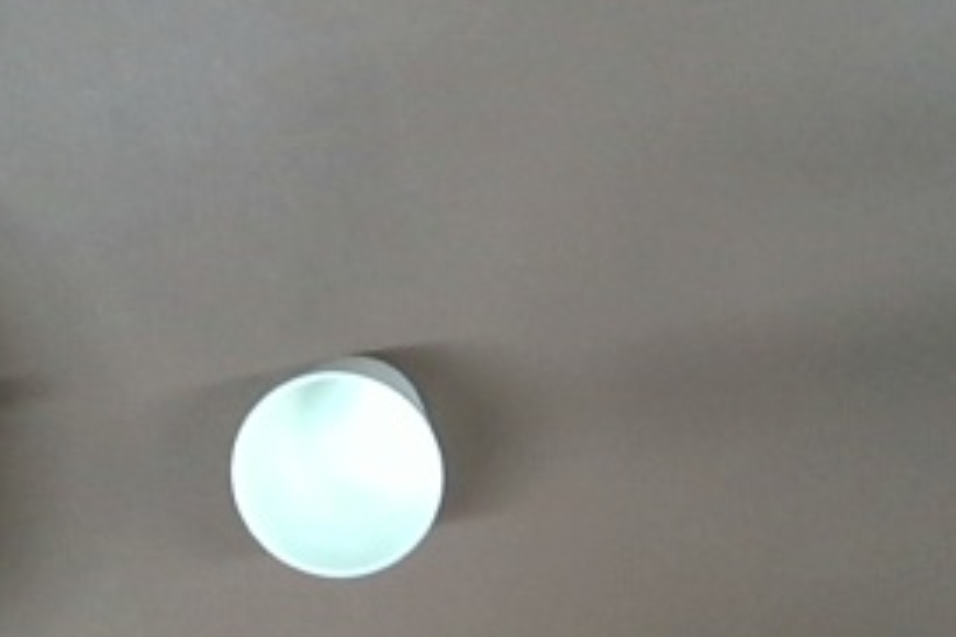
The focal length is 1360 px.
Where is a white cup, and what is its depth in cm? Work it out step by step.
Position in the image: (337, 456)
Endpoints: (244, 521), (432, 427)
Apparent size = √((432 - 244)² + (521 - 427)²) = 210 px
Physical size ≈ 7.7 cm
Distance from the camera = focal length · physical size / apparent size = 1360 · 7.7 / 210 = 49.9 cm
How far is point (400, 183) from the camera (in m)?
0.554
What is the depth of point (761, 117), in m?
0.540
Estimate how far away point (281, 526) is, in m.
0.501
